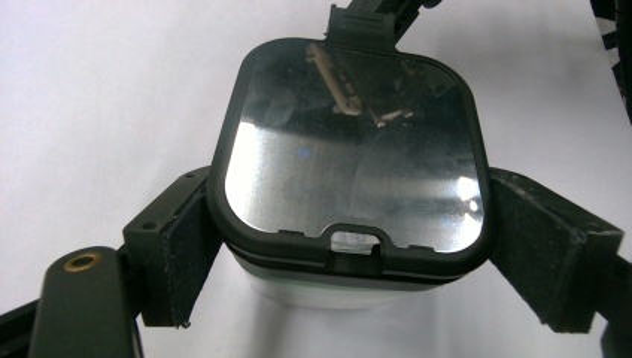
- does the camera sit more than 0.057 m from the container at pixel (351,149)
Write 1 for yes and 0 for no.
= 1
